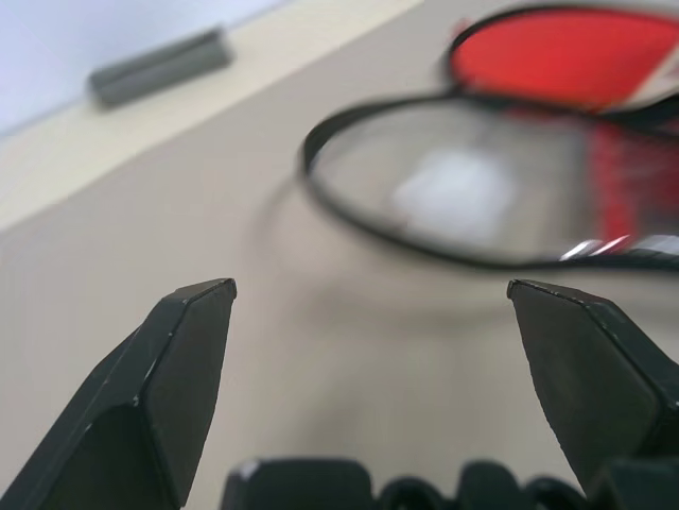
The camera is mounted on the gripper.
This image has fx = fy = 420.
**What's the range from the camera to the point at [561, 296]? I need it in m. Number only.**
0.081

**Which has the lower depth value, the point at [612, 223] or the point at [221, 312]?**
point at [221, 312]

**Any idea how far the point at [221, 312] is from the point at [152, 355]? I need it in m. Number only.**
0.029

